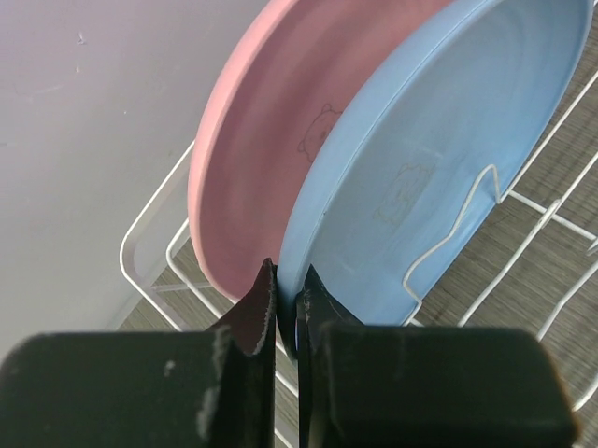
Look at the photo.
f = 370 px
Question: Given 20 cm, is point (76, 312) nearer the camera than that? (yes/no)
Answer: No.

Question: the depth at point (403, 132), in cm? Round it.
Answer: 14

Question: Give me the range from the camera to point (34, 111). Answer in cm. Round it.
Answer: 21

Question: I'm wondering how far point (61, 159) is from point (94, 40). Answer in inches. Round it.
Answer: 3

